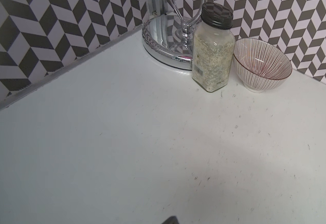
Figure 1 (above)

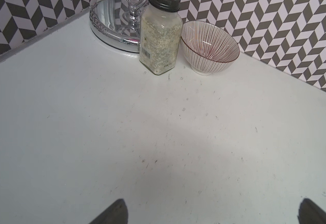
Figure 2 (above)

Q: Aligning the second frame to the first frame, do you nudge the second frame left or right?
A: right
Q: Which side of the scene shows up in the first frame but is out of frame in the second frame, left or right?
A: left
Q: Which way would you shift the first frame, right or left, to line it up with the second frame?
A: left
